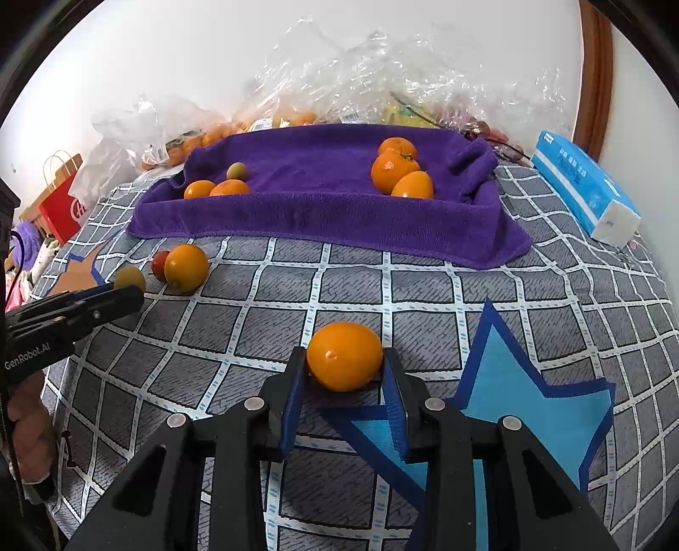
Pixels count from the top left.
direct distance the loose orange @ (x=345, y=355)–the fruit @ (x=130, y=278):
15.2 cm.
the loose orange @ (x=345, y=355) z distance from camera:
10.3 cm.
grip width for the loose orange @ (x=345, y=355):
3.3 cm.
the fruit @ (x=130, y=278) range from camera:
13.3 cm.
